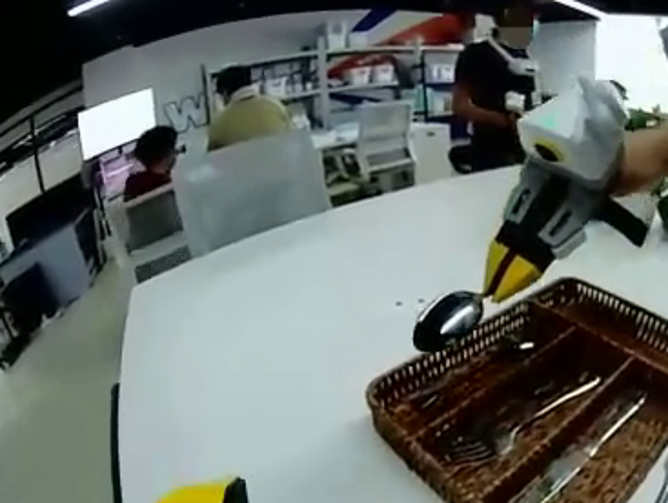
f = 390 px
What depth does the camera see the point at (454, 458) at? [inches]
Its depth is about 12.0 inches.
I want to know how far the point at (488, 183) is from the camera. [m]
Approximately 1.175 metres.
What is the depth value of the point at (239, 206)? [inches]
Approximately 42.7 inches.
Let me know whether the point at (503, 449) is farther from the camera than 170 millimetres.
yes
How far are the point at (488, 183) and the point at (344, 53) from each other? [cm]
About 425.7 centimetres apart.
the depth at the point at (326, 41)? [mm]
The depth is 4420 millimetres.
